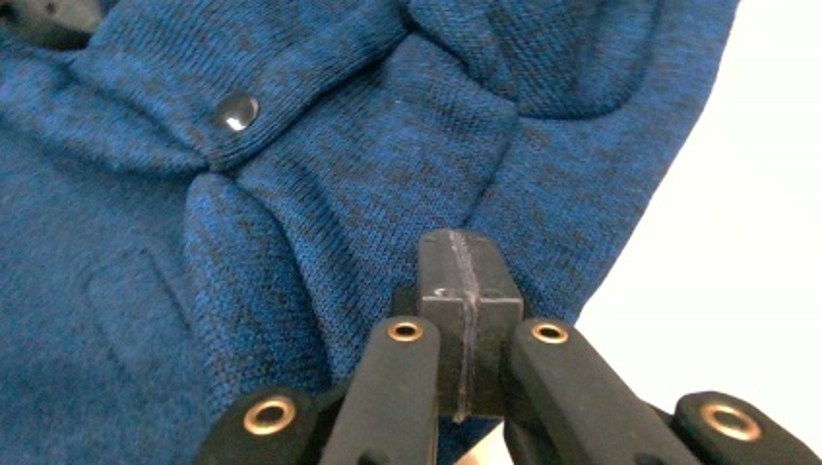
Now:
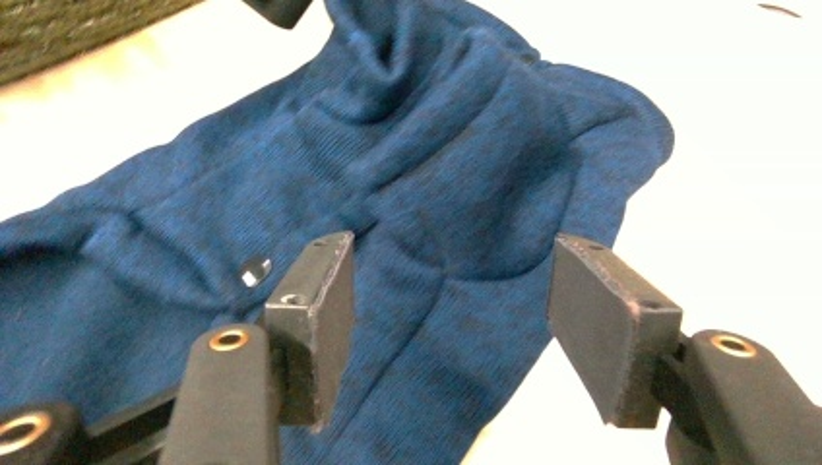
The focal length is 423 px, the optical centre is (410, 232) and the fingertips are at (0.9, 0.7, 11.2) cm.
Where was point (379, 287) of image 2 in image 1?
[436, 134]
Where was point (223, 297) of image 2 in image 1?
[197, 149]
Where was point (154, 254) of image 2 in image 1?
[92, 107]
